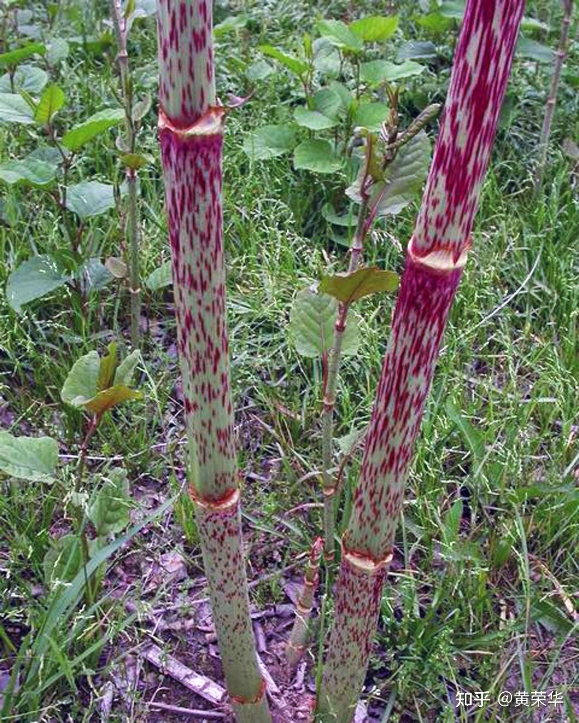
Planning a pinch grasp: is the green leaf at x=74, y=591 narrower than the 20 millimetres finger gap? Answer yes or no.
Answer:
yes
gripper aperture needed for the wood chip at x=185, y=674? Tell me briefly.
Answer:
Approximately 11 millimetres.
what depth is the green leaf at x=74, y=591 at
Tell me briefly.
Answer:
Around 846 millimetres.
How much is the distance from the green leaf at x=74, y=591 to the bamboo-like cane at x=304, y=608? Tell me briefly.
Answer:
Best guess: 147 millimetres.
